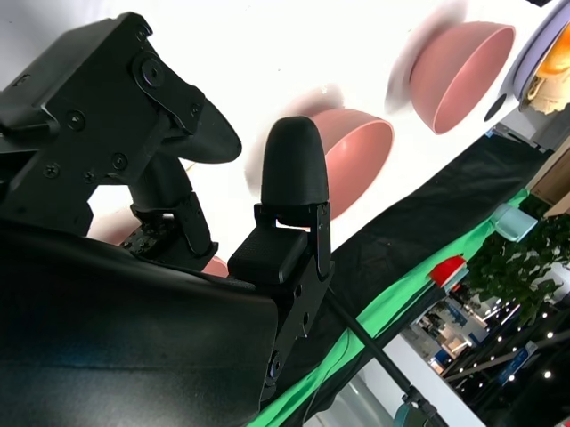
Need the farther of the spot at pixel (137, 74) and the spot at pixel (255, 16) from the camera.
spot at pixel (255, 16)
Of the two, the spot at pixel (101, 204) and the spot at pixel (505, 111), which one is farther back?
spot at pixel (505, 111)
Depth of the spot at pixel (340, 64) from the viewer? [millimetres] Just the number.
308
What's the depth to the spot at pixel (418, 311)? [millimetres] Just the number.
1120
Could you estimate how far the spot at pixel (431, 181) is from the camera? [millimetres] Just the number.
937
